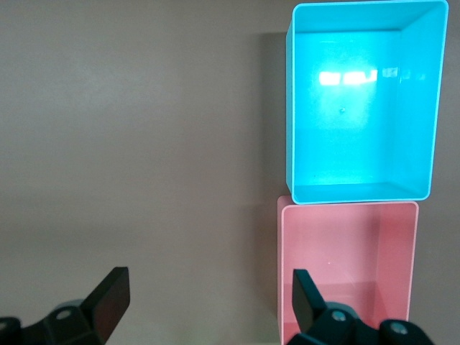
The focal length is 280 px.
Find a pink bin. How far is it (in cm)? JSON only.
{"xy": [355, 248], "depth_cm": 59.4}
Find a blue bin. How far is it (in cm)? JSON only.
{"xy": [364, 60], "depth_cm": 53.1}
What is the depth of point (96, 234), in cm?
58.8
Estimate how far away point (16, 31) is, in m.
0.52
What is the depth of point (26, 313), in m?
0.62
